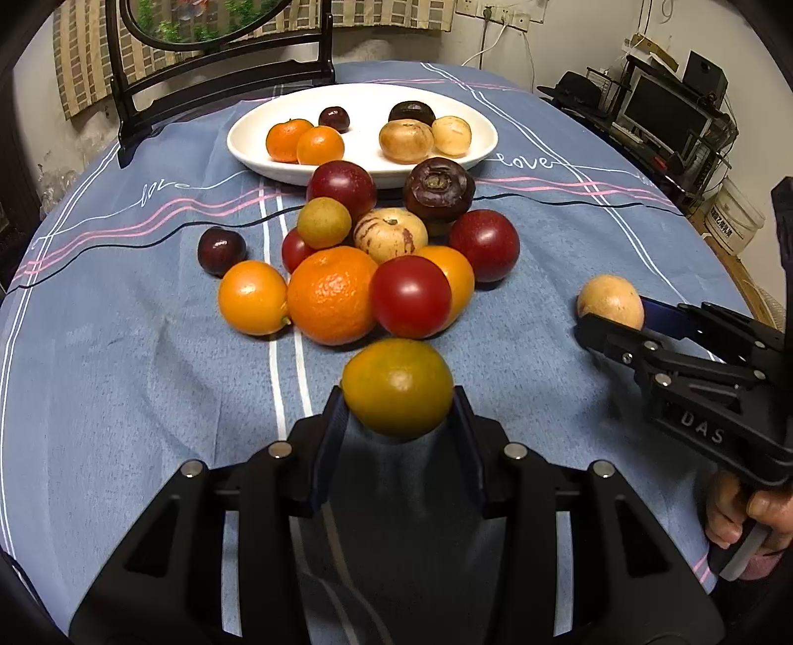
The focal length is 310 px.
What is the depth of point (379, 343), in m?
0.112
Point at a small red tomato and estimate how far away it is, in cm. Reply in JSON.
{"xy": [411, 292], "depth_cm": 10.7}
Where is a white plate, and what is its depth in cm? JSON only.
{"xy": [367, 103], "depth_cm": 30.7}
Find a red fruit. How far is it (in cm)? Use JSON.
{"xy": [488, 240], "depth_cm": 15.1}
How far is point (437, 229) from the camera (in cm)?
17.6
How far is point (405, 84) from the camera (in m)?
0.391
